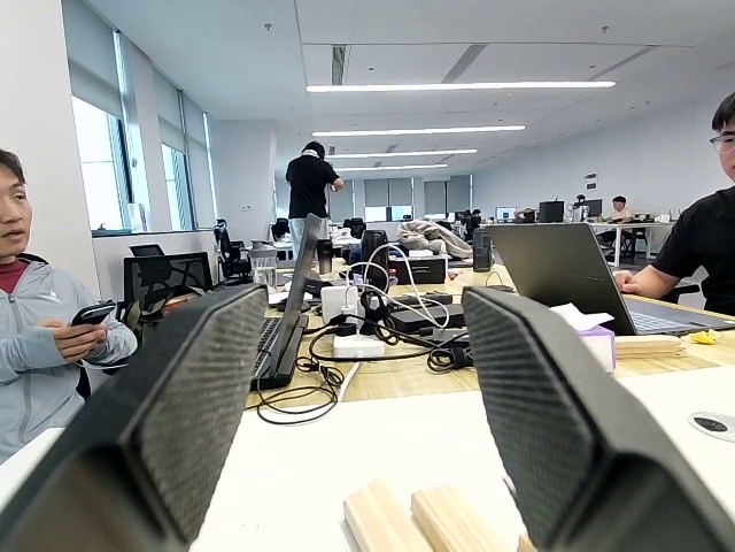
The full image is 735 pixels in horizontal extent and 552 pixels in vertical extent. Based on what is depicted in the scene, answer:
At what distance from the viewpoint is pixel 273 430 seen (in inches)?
15.68

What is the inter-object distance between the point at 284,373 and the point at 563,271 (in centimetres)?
59.9

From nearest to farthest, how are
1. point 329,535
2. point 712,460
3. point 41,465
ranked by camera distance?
point 41,465 < point 329,535 < point 712,460

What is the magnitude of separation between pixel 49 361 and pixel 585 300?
1.139 meters

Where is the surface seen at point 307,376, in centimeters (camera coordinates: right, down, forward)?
(-9.3, 14.7, 55.7)

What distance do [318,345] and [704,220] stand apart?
3.872ft

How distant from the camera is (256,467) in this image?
1.107 ft

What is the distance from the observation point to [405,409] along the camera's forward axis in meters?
0.428

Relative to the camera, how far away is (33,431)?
2.430 feet

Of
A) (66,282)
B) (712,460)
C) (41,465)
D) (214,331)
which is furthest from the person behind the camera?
(66,282)

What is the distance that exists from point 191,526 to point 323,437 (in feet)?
1.107

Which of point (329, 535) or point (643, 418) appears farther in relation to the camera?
point (329, 535)

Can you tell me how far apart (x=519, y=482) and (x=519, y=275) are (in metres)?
0.925

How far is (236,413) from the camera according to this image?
0.268 ft

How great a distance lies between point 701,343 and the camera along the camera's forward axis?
0.609 m

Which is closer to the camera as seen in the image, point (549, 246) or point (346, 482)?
point (346, 482)

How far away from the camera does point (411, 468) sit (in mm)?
326

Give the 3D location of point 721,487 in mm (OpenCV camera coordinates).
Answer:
(296, 168, 283)

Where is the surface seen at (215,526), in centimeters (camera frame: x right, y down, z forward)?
(-11.6, 18.7, 27.1)

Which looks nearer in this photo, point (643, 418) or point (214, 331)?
point (643, 418)

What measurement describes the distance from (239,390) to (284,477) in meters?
0.286

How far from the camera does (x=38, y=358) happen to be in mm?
742

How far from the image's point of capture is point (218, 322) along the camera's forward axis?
0.234 feet
